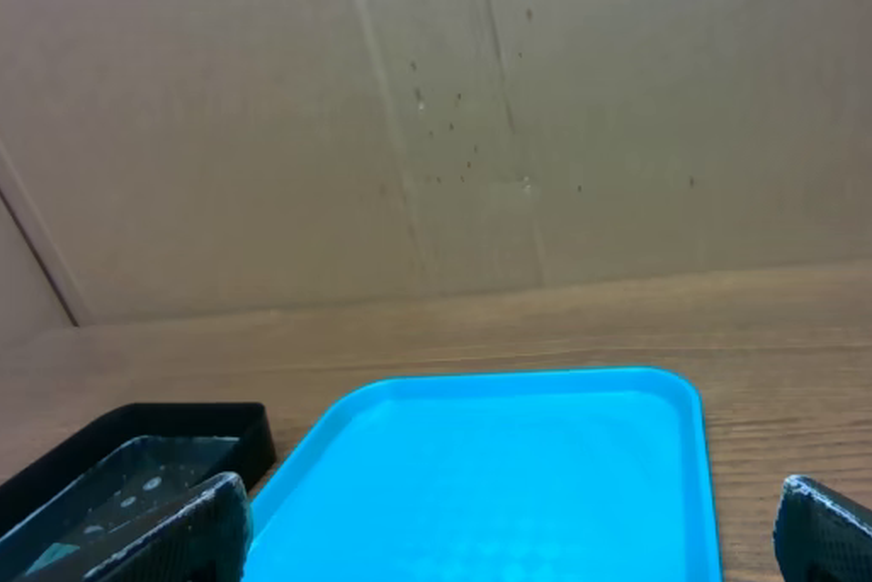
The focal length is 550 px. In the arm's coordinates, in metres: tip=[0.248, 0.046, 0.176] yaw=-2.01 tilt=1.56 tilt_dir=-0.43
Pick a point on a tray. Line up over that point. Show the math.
Tray: at (502, 492)
Spot straight below the gripper: below the picture
Offset right in the picture ≈ -0.044 m
Offset up in the picture ≈ 0.195 m
Picture right, in the arm's axes = (cos(yaw), sin(yaw)) = (cos(-2.01), sin(-2.01)) = (-0.425, -0.905)
Picture up, in the arm's axes = (-sin(yaw), cos(yaw)) = (0.905, -0.425)
Move = offset right × picture right + offset up × picture up = -0.044 × (-0.425, -0.905) + 0.195 × (0.905, -0.425) = (0.195, -0.043) m
Goal = tip + move = (0.248, 0.046) + (0.195, -0.043) = (0.443, 0.003) m
Distance to move = √(0.195² + (-0.043)²) = 0.200 m
Lined up before the move (within 0.02 m)? 0.200 ≥ 0.02, so no
